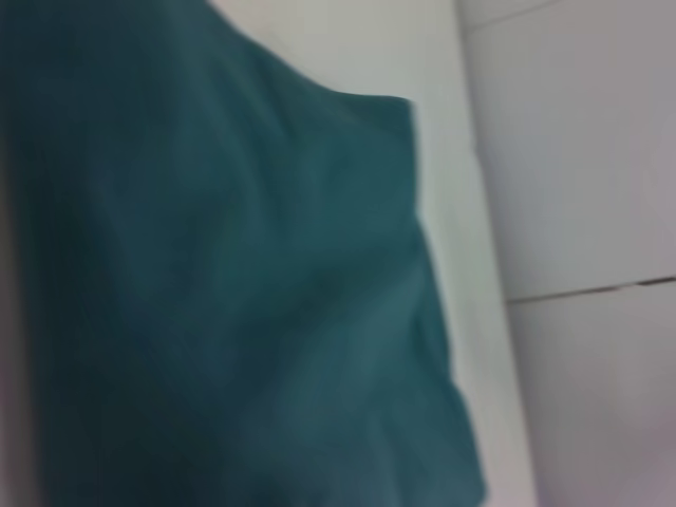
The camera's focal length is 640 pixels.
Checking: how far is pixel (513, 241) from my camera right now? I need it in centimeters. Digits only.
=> 82.9
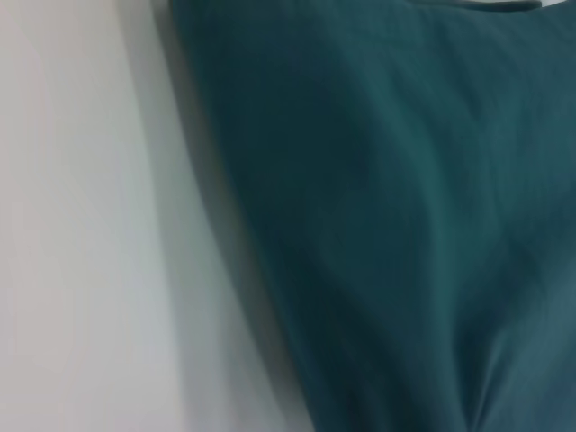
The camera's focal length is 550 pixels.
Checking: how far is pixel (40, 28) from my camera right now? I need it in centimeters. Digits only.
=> 16.8
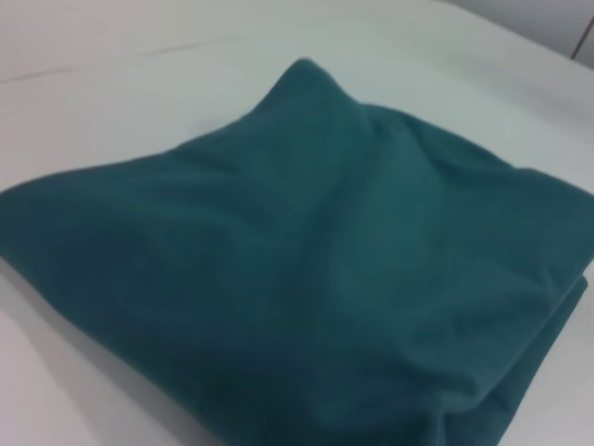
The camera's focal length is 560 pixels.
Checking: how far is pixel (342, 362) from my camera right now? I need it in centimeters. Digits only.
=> 21.8
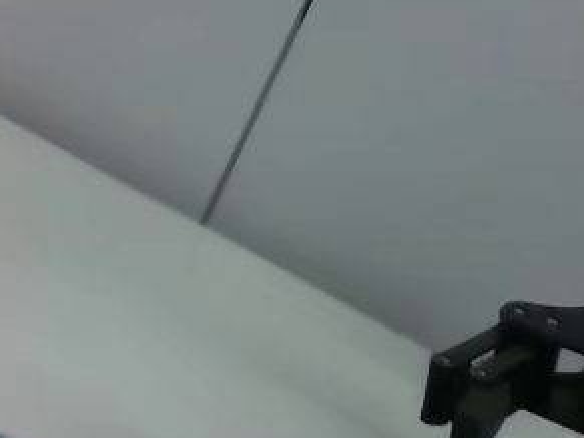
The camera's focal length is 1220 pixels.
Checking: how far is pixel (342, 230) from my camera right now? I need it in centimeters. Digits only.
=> 87.6
